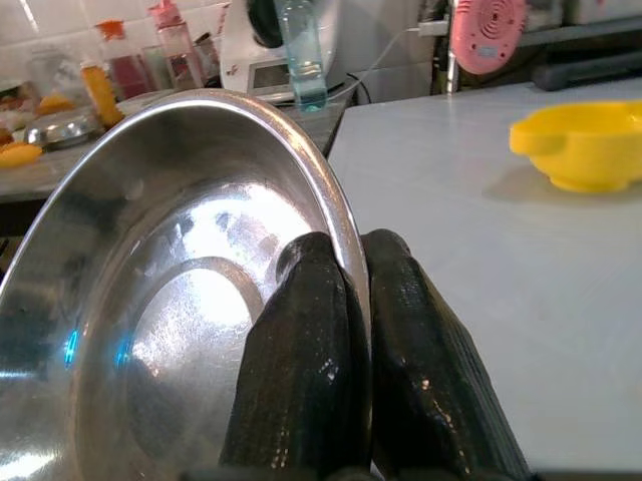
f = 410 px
1. From this vantage point, how far off is the surface at (x=379, y=459)? Give it in inches.
2.6
2. Which of the surface at (x=83, y=253) and the surface at (x=442, y=24) is at the front, depth-wise?
surface at (x=83, y=253)
3. Figure out the depth difference between the surface at (x=503, y=296) and the closer surface at (x=198, y=353)
Give it in inches.
3.8
4. What's the camera depth reading for the surface at (x=513, y=181)? Give it in inches.
14.5
5. Give the depth of the surface at (x=120, y=165) relative to the camera. Give it in inches.
6.0
6. Could you work out the distance between the surface at (x=513, y=181) and the surface at (x=442, y=24)? Give it in inches.
22.9
7. Determine the distance from the surface at (x=198, y=353) to the surface at (x=379, y=459). Give it in inches.
3.5
